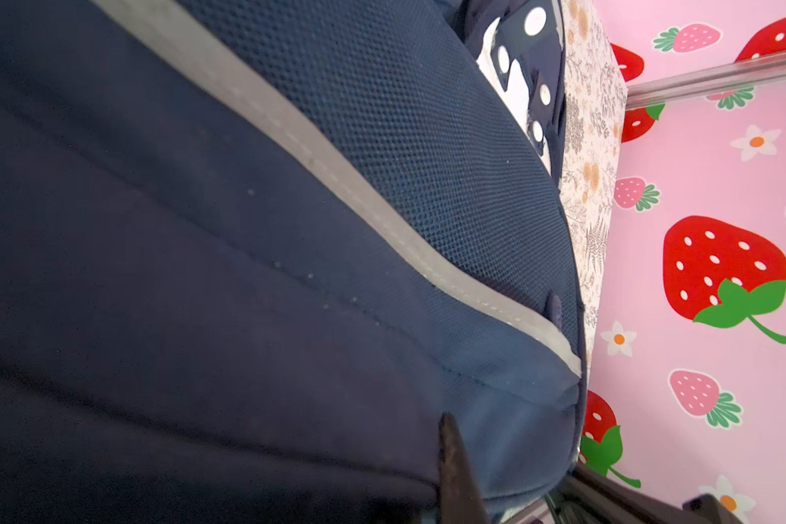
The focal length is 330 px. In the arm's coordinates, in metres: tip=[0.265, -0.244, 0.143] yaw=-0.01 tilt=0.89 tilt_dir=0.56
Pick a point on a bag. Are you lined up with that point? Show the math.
Bag: pixel (282, 70)
Spot straight below the gripper: (403, 420)
Error right in the image: about -0.036 m
Error up in the image: about 0.086 m
Image right, in the arm's axes = (cos(yaw), sin(yaw)) = (cos(-0.01), sin(-0.01)) = (1.000, -0.010)
Image up, in the arm's axes = (-sin(yaw), cos(yaw)) = (0.010, 1.000)
Move = error right * image right + error up * image up = -0.036 * (1.000, -0.010) + 0.086 * (0.010, 1.000) = (-0.035, 0.086) m
Goal = tip + move = (0.265, -0.244) + (-0.035, 0.086) = (0.230, -0.158) m
Length of the move = sqrt((-0.035)^2 + 0.086^2) = 0.093 m
Lined up (within 0.02 m)? 0.093 >= 0.02, so no
